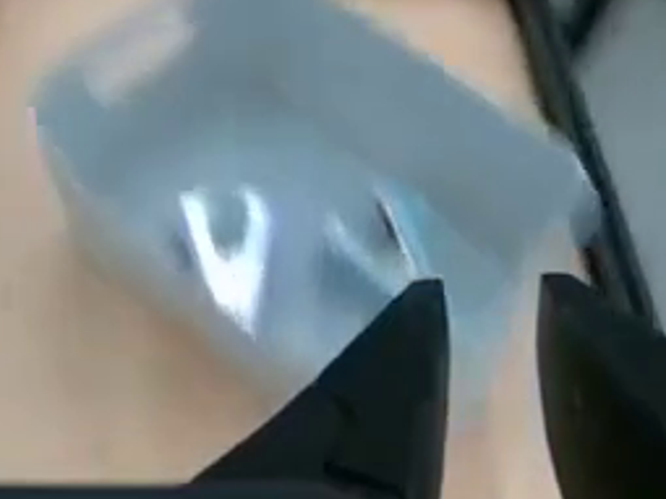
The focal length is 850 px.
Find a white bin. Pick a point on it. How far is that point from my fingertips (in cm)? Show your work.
Where the fingertips would meet: pixel (488, 310), depth ≈ 10.9 cm
White bin: pixel (241, 90), depth ≈ 42.8 cm
Ahead = object depth − fingertip depth = 42.8 − 10.9 = 31.9 cm
Right of the fingertips ≈ -9.4 cm
Down from the fingertips ≈ -5.7 cm
Distance = √(ahead² + right² + down²) = √(31.9² + (-9.4)² + (-5.7)²) = 33.7 cm
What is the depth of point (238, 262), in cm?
37.4
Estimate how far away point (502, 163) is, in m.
0.376
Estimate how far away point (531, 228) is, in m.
0.376
